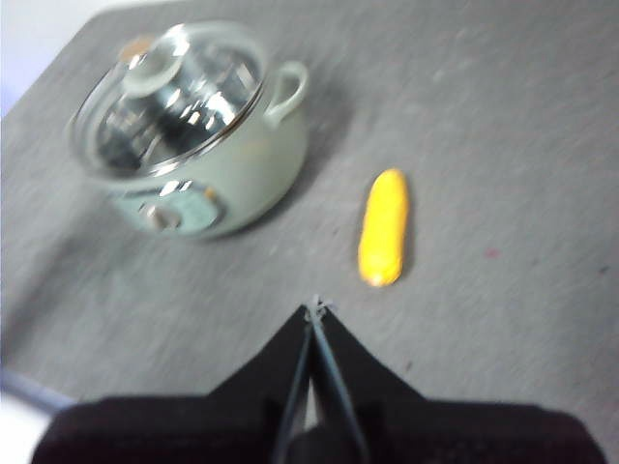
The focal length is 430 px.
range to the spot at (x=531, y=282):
38.2 centimeters
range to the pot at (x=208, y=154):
40.8 centimeters
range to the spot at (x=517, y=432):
5.4 centimeters
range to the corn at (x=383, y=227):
42.0 centimeters
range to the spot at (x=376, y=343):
39.7 centimeters
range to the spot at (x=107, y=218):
60.2 centimeters
